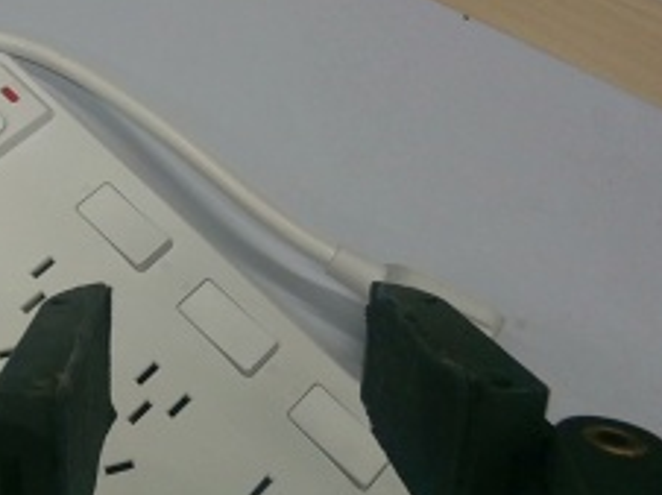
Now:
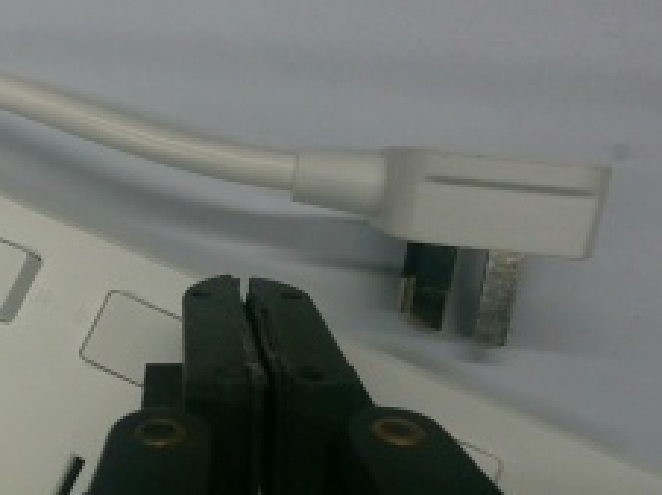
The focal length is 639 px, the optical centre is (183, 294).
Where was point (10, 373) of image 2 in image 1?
[132, 301]
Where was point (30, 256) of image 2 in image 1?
[168, 240]
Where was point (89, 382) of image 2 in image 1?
[178, 324]
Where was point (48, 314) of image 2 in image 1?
[166, 277]
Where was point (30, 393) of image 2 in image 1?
[140, 317]
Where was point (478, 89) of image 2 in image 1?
[454, 255]
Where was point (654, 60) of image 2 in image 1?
[559, 280]
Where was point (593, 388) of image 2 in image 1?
hidden
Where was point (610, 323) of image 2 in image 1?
hidden
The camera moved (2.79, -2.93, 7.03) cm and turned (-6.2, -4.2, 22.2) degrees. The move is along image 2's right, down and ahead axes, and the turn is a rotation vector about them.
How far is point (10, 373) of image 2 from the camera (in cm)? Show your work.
In image 1: (132, 301)
Lens distortion: small
With the camera's turn undone = (132, 301) rotated by (6.2, 4.2, -22.2) degrees = (171, 243)
Parallax in x = 171 - 10 = 161 px
Pixels from centre = 171 - 183 = -12 px
Depth = (focal length * move right - pixels from centre * move ahead) / parallax = (639 * 2.79 - (-12) * 7.03) / 161 = (1782.81 - (-84.36)) / 161 = 1867.17 / 161 = 11.6 cm
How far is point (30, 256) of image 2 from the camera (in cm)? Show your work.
In image 1: (168, 240)
Lens distortion: small
With the camera's turn undone = (168, 240) rotated by (6.2, 4.2, -22.2) degrees = (181, 172)
Parallax in x = 181 - 30 = 151 px
Pixels from centre = 181 - 183 = -2 px
Depth = (focal length * move right - pixels from centre * move ahead) / parallax = (639 * 2.79 - (-2) * 7.03) / 151 = (1782.81 - (-14.06)) / 151 = 1796.87 / 151 = 11.9 cm
